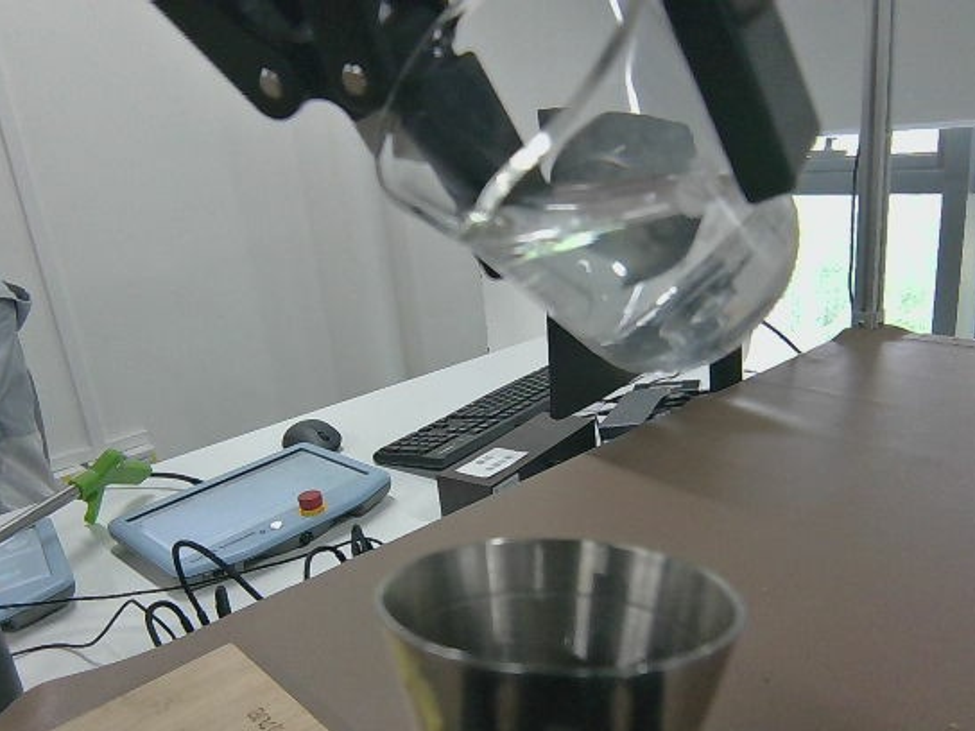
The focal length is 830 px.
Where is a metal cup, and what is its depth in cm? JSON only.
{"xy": [549, 721], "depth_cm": 9.2}
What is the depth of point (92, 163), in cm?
230.1
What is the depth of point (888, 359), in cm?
106.1
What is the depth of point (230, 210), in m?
2.58
